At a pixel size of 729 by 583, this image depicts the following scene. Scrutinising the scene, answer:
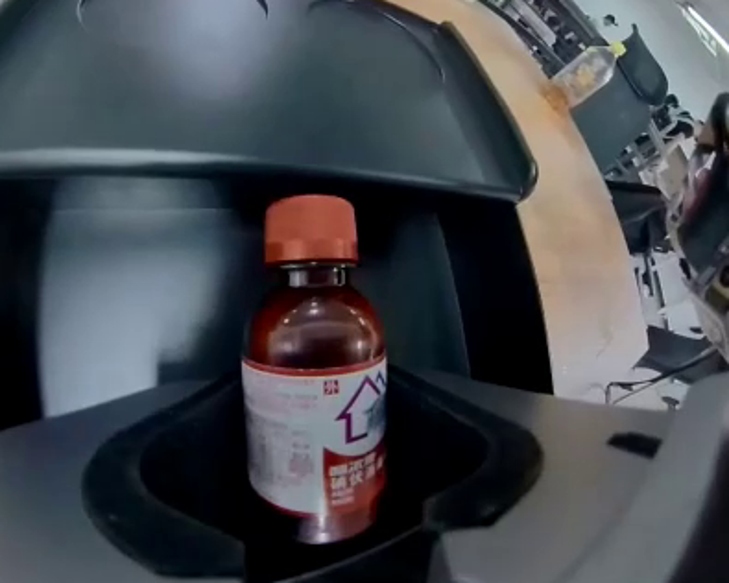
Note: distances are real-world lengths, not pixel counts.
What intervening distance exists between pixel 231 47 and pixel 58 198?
92mm

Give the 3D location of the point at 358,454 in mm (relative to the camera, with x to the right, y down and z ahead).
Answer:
(0, 51, 85)

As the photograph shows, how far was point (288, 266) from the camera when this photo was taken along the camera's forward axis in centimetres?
8.1

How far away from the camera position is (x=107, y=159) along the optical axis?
49 mm

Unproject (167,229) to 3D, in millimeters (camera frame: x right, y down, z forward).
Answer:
(-87, -24, 102)

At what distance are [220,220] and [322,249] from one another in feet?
0.228

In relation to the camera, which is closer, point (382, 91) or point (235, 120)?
point (235, 120)

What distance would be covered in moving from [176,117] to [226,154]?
2.1 centimetres

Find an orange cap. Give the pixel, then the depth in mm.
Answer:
(312,231), 77 mm

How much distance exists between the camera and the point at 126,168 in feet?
0.176

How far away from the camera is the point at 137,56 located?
0.052 meters

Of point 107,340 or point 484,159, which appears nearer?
point 107,340

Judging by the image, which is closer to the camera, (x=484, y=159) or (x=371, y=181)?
(x=371, y=181)

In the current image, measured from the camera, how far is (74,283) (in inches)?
3.12

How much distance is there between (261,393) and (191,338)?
4.9 cm

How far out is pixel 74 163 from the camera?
1.73 inches

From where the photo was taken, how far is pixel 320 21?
0.094 m

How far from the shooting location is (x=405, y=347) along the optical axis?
162 mm
